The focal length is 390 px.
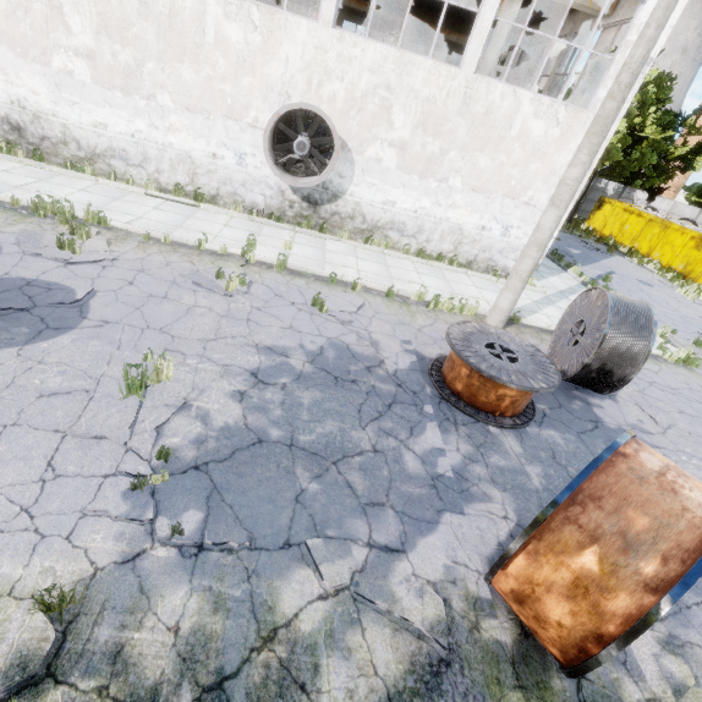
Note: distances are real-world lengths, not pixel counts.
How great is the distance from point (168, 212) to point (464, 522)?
10810 millimetres

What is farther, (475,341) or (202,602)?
(475,341)

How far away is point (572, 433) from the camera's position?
7.25 m

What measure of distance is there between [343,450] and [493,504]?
6.93 ft

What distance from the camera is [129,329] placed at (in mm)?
6184

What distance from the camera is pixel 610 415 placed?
8.18 metres

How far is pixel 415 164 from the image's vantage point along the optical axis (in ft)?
39.9

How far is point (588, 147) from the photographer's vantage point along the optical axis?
7.99 m

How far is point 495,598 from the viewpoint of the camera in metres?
4.26

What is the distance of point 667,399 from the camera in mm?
9544

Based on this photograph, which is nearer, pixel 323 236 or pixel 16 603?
pixel 16 603

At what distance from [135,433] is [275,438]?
169 cm

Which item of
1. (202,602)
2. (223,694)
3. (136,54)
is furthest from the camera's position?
(136,54)

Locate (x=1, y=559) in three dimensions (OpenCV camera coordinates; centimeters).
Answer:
(-297, 177, 326)

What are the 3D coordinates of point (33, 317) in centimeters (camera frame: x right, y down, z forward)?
(-487, -52, 580)

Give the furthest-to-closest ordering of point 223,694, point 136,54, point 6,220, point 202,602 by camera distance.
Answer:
point 136,54, point 6,220, point 202,602, point 223,694

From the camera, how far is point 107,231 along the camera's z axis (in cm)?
884

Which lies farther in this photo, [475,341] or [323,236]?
[323,236]

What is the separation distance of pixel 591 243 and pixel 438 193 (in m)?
19.4

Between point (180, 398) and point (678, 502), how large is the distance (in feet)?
17.4

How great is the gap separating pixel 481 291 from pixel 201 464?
33.9 feet

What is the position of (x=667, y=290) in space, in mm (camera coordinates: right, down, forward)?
(15901, -3078, 20323)

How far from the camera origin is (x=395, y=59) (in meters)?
10.6
